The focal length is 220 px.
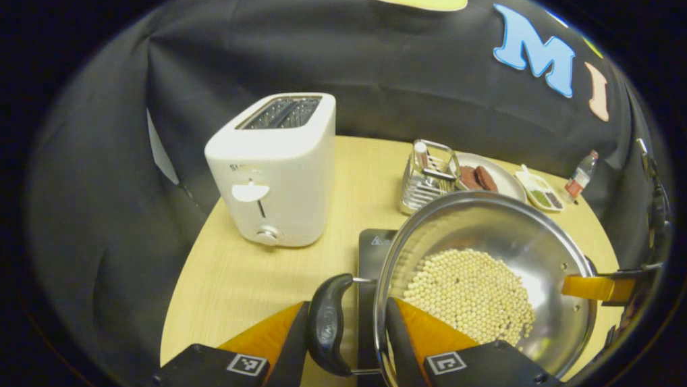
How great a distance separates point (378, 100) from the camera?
44.5 cm

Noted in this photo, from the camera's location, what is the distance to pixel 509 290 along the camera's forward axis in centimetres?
17.3

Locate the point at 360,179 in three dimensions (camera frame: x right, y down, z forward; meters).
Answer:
(0.033, -0.031, 0.411)

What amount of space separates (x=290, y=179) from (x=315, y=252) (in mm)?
139

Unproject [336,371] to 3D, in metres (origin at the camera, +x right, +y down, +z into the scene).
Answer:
(-0.005, 0.118, 0.083)

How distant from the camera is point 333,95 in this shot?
0.432m

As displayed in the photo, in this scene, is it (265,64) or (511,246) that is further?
(265,64)

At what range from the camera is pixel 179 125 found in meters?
0.414

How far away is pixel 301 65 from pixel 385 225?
39.8cm

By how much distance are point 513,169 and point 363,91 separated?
511 millimetres

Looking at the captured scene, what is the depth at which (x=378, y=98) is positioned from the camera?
17.31 inches

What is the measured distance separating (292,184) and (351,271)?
15.4 centimetres

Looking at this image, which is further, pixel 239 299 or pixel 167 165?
pixel 167 165

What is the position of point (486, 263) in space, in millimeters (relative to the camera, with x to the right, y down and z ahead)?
(177, 95, 207)

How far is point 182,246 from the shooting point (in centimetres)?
44.4

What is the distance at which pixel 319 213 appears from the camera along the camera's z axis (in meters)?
0.260

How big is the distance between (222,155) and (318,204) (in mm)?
125

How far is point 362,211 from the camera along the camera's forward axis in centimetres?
35.0

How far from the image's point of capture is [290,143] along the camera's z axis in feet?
0.628

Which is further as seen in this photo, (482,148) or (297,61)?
(482,148)

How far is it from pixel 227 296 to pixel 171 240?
1.165 ft

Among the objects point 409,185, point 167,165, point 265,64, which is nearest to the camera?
point 409,185

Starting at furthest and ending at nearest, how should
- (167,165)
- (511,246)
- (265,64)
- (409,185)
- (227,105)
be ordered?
(167,165), (227,105), (265,64), (409,185), (511,246)
